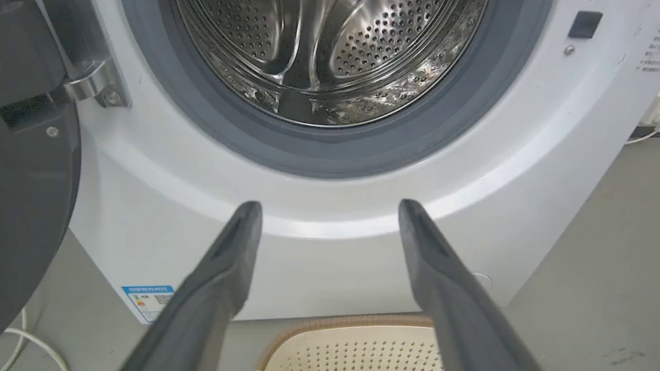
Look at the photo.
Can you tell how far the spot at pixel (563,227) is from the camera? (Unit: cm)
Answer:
43.1 cm.
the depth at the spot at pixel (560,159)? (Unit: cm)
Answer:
I'd say 35.4 cm.
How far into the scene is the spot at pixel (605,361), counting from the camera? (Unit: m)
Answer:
Looks like 0.534 m.
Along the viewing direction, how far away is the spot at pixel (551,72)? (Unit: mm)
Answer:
The spot at pixel (551,72) sits about 310 mm away.
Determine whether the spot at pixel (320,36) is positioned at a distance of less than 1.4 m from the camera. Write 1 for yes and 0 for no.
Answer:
1
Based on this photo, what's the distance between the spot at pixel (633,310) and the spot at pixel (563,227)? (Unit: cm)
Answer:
36.0 cm
